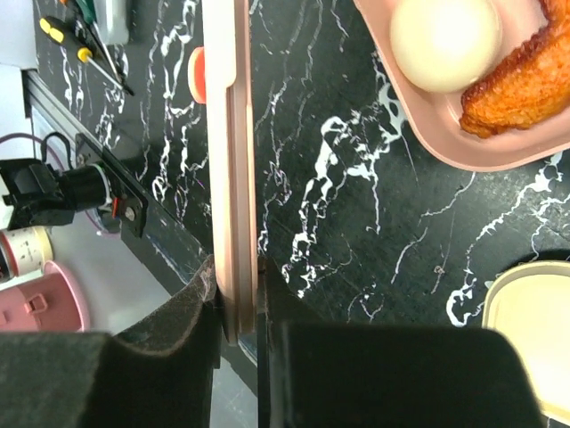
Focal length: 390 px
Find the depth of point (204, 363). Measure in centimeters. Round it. 8 centimeters.
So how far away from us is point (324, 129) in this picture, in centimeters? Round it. 29 centimeters.
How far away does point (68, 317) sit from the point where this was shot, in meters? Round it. 0.76 meters.
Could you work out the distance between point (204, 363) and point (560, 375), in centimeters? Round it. 24 centimeters.
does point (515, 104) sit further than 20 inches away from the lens No.
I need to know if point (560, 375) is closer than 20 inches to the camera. Yes.
